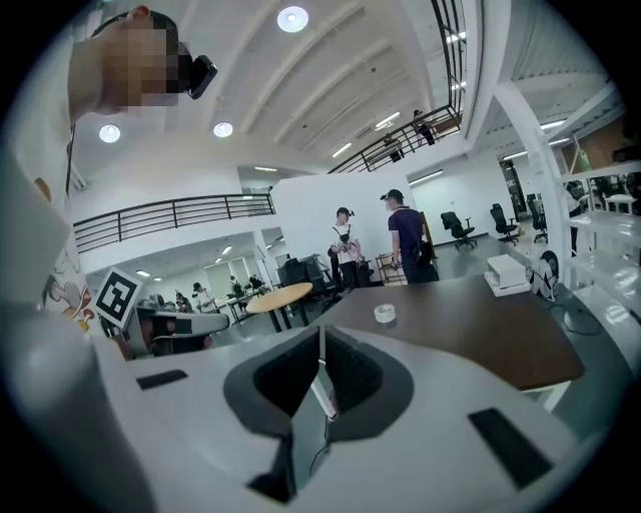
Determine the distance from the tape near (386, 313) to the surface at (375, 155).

15.9 feet

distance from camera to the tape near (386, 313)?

2.3 feet

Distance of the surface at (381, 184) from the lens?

9.0 feet

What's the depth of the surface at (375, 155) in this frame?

13.0 feet

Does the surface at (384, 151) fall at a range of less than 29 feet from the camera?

yes

